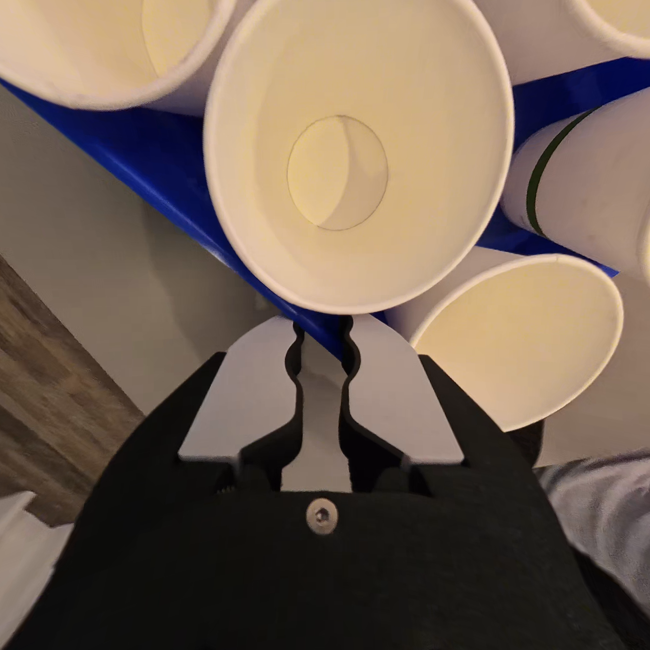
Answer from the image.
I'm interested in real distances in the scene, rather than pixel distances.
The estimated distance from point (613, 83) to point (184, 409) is twenty-five centimetres.
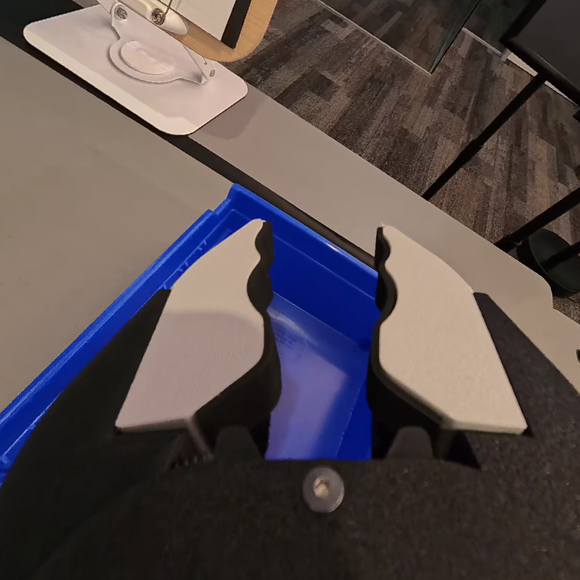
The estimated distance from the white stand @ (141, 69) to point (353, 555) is fifty-two centimetres.
